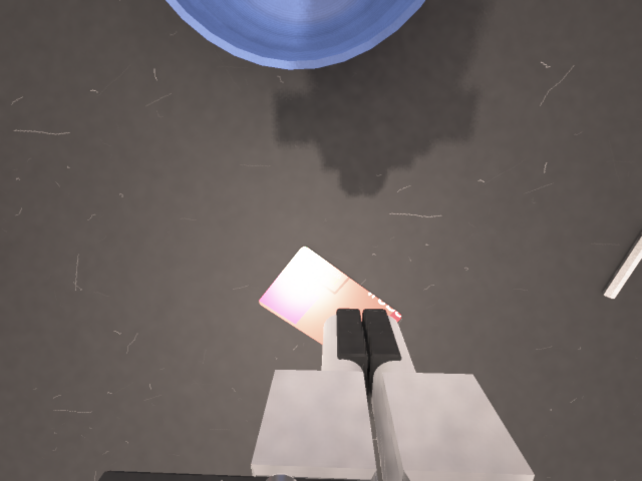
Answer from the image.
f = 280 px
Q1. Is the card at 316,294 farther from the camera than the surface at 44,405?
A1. No.

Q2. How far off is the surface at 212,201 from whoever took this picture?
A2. Approximately 17.0 centimeters.

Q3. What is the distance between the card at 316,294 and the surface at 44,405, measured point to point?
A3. Approximately 25.0 centimeters.

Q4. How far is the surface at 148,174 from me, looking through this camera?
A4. Approximately 16.5 centimeters.

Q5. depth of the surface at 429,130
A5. Approximately 15.4 centimeters.

